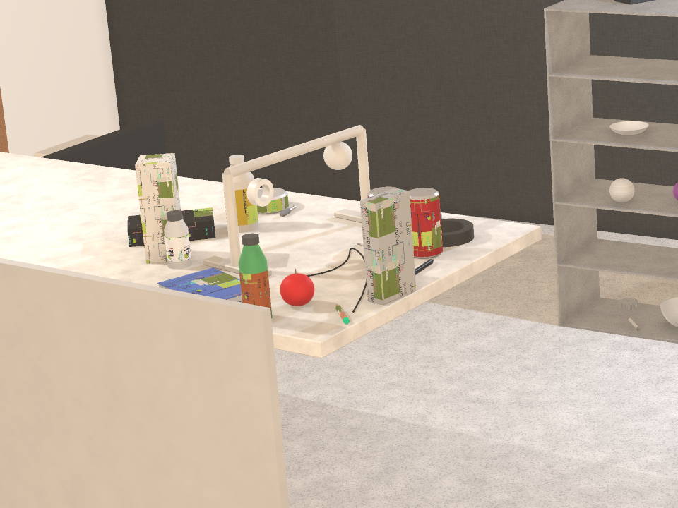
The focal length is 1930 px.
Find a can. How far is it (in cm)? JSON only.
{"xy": [426, 223], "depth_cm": 359.3}
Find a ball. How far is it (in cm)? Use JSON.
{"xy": [337, 156], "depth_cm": 375.6}
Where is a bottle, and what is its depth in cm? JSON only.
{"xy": [253, 273], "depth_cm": 332.2}
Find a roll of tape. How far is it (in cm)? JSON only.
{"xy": [254, 190], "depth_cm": 361.1}
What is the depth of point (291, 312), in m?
3.39
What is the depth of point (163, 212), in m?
3.69
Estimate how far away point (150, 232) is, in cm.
370.4
